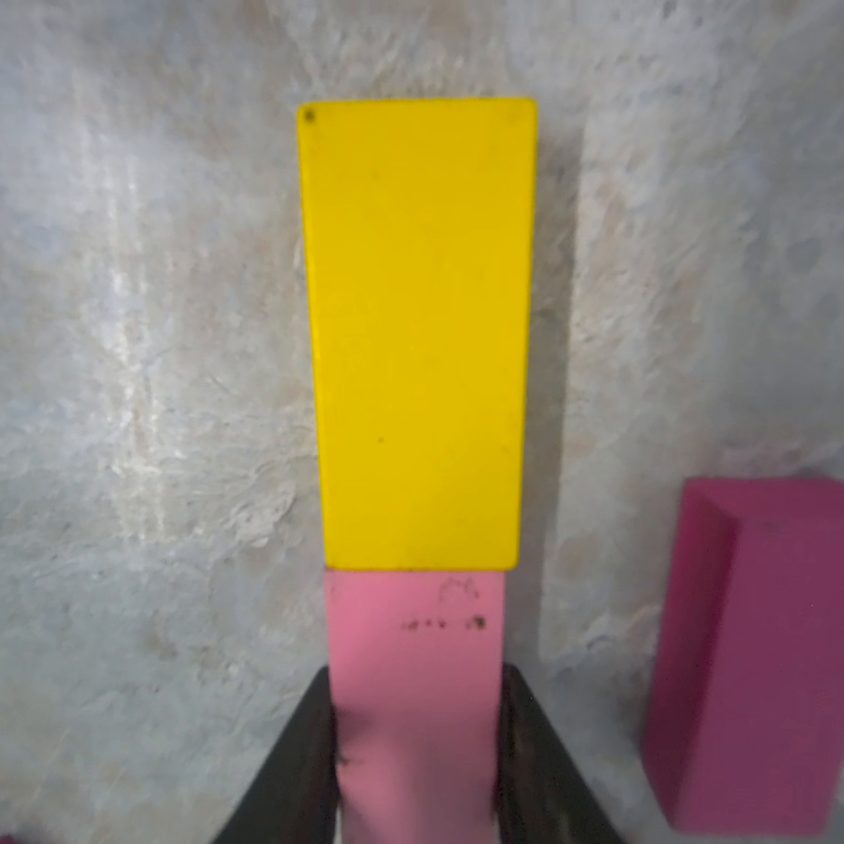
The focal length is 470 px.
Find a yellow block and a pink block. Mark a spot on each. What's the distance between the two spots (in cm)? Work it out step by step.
Yellow block: at (416, 330), depth ≈ 6.6 cm
Pink block: at (416, 628), depth ≈ 7.7 cm
Difference in the image plane ≈ 4.3 cm
Depth difference = 7.7 − 6.6 = 1.1 cm
Straight-line distance = √(difference in the image plane² + depth difference²) = √(4.3² + 1.1²) = 4.4 cm
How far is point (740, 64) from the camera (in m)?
0.072
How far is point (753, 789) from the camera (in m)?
0.084
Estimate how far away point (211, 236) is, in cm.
7.8
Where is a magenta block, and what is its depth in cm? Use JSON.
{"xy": [780, 658], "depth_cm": 7.8}
